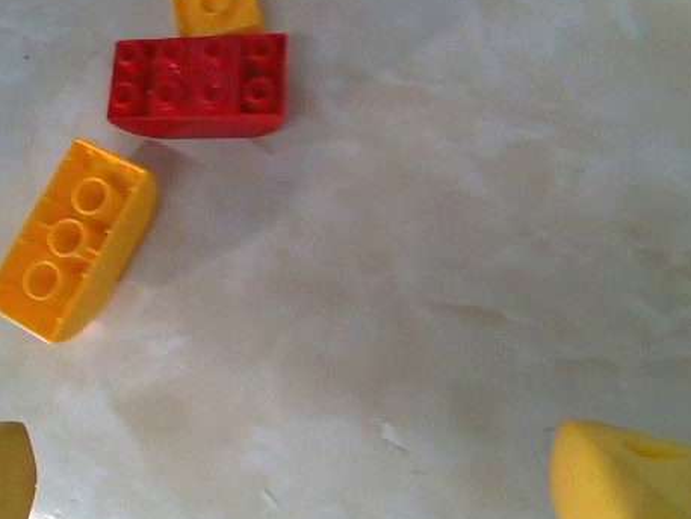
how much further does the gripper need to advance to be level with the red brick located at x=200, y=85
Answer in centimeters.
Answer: around 13.6cm
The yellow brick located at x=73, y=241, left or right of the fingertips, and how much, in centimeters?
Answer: left: 7.3cm
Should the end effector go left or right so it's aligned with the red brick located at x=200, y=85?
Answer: left
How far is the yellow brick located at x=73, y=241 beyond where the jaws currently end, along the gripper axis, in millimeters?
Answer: around 111mm
